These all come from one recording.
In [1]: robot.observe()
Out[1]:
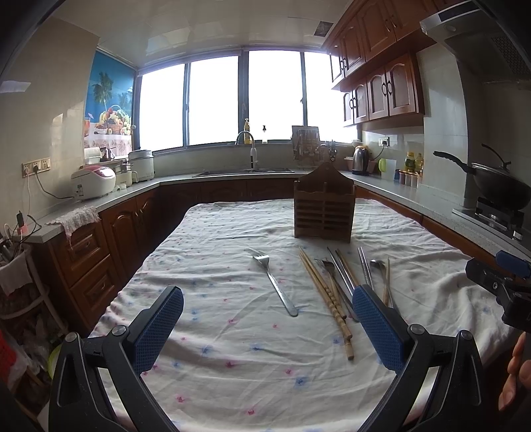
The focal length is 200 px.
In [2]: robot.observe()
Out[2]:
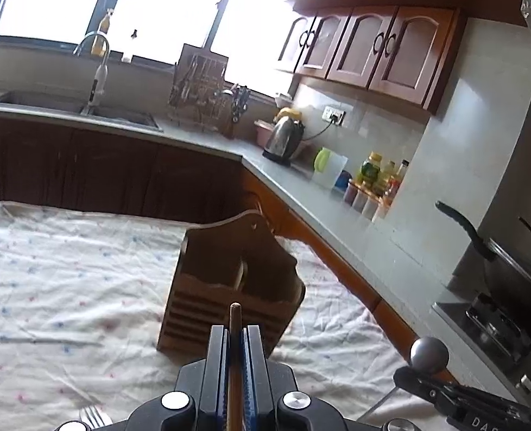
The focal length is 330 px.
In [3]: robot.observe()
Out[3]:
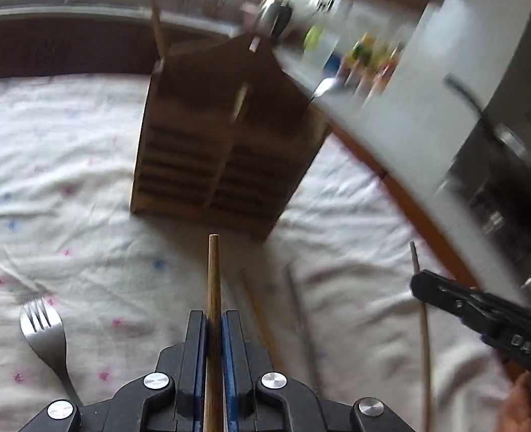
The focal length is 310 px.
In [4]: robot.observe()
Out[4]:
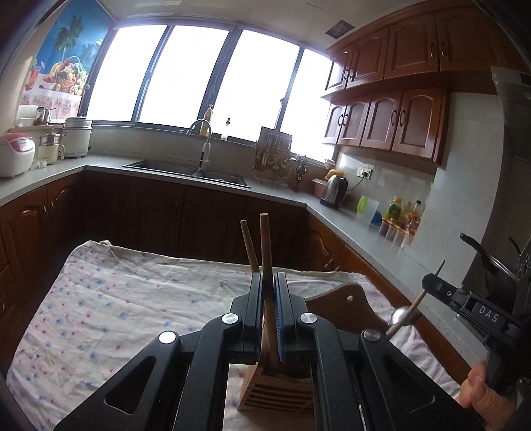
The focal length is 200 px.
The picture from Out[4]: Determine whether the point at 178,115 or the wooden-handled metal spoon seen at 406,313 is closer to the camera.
The wooden-handled metal spoon seen at 406,313
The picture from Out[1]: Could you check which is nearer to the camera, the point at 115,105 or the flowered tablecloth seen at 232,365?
The flowered tablecloth seen at 232,365
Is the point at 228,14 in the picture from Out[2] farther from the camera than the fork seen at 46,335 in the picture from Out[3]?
Yes
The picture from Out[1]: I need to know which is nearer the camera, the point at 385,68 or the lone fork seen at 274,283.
The lone fork seen at 274,283
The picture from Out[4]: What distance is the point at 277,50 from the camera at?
144.6 centimetres
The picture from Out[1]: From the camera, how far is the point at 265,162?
200.0 centimetres
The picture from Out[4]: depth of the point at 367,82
100.9 centimetres
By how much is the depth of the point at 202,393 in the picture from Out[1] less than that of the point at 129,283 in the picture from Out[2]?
32.5 centimetres
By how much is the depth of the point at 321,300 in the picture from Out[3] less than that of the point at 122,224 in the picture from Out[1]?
69.6 centimetres
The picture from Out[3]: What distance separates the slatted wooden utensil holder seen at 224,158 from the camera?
26.4 centimetres
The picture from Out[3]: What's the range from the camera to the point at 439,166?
77.6 centimetres
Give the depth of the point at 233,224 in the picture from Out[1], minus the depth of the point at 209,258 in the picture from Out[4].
-59.0 centimetres
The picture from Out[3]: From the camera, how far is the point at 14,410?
11.6 centimetres
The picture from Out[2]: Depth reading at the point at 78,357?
31.7 centimetres
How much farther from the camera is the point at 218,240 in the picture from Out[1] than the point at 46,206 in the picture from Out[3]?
26.4 centimetres
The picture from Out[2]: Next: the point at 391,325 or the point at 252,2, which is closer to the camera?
The point at 391,325
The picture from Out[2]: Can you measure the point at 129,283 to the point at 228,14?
199.7 centimetres
